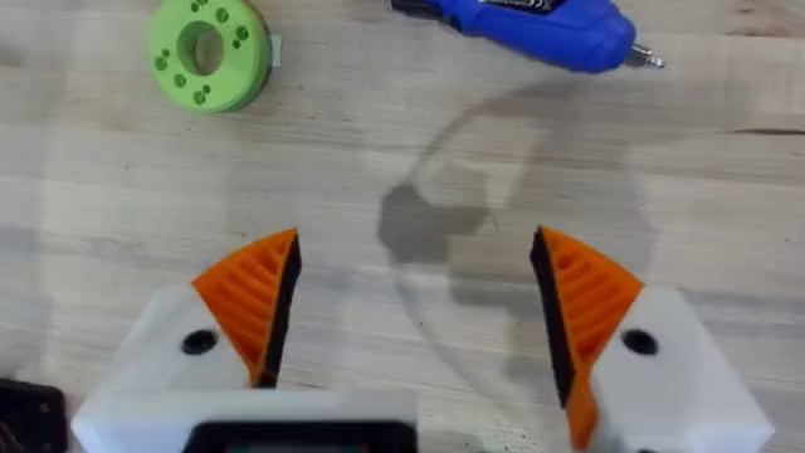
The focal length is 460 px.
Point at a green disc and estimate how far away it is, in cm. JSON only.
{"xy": [189, 19], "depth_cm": 33.0}
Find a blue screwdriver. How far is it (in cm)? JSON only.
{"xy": [574, 33], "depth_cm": 27.4}
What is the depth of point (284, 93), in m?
0.349
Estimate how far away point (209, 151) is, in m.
0.367
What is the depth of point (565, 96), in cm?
31.8
